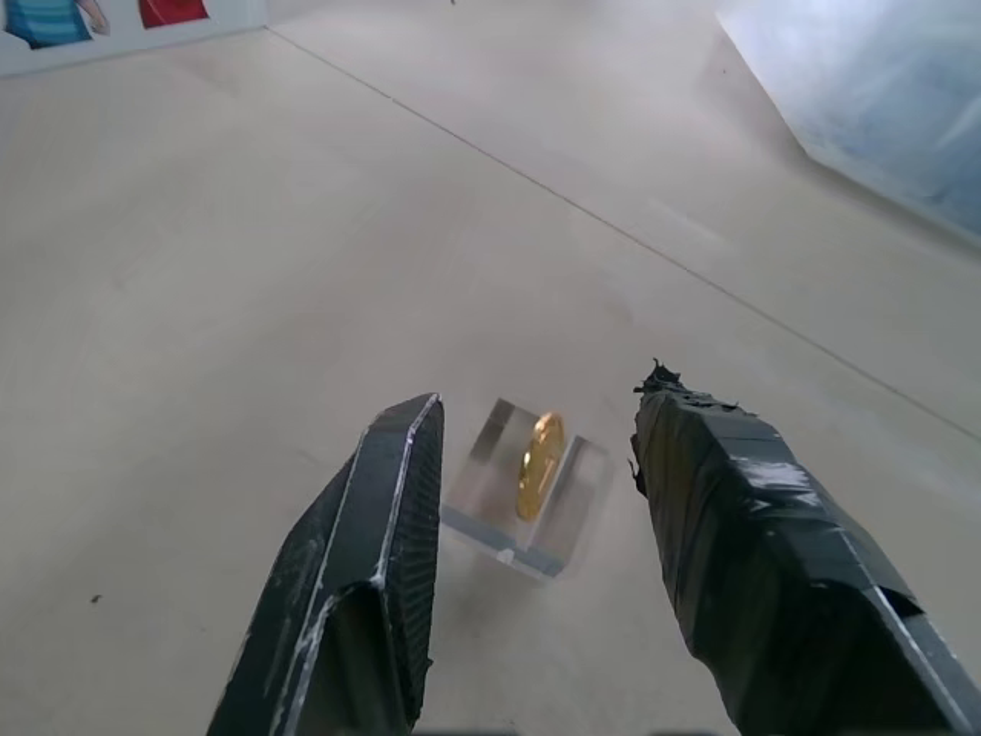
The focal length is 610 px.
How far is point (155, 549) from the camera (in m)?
0.126
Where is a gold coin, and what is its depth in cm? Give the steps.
Pixel: (543, 456)
Edge pixels: (519, 518), (557, 415)
Apparent size = √((557 − 519)² + (518 − 415)²) = 110 px
Actual size ≈ 2.8 cm
Depth = focal length × actual size / apparent size = 610 × 2.8 / 110 = 15.5 cm
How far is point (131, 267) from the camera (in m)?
0.162
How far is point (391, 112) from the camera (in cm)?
21.7
